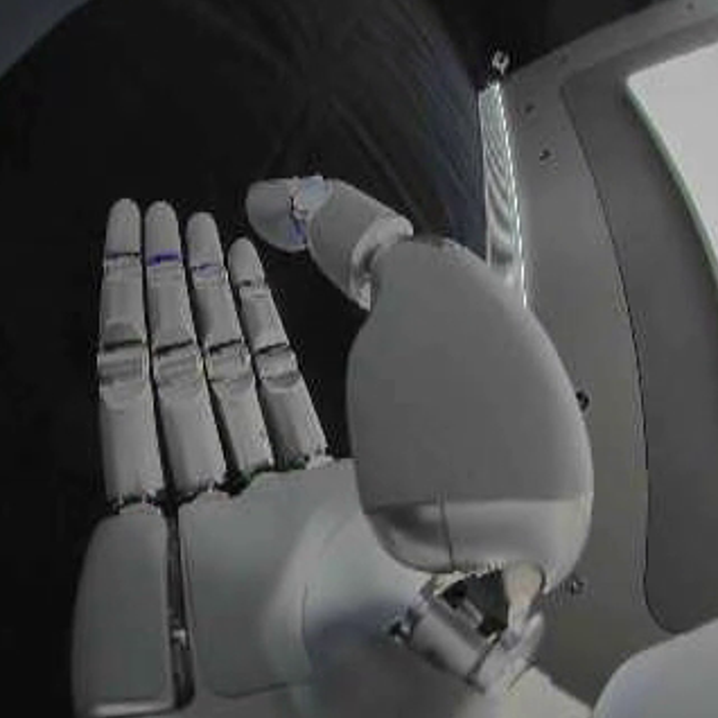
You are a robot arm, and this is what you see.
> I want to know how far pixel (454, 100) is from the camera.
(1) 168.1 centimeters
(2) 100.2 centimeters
1
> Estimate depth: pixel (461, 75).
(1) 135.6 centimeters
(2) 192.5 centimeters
2
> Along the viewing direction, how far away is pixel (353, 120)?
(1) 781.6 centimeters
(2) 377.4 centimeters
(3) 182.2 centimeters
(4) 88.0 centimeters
4
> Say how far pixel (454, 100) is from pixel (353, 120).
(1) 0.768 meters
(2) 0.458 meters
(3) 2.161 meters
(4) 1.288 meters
4
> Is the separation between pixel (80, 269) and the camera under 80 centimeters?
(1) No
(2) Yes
2
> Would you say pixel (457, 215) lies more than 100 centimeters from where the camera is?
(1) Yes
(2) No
1
